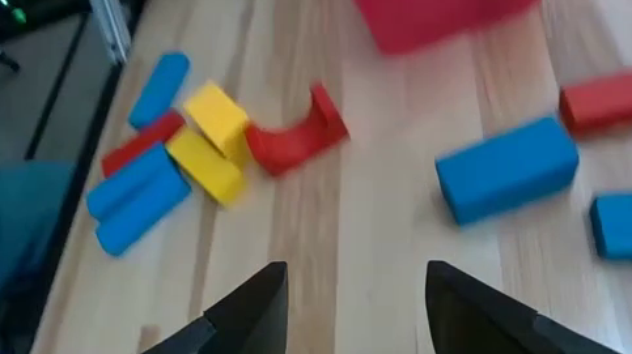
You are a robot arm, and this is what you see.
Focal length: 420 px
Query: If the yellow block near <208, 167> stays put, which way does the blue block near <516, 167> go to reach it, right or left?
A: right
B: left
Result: B: left
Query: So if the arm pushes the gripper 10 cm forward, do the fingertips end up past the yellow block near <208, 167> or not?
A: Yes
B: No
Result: B: No
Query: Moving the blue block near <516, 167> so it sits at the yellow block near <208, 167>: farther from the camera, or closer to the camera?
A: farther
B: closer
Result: A: farther
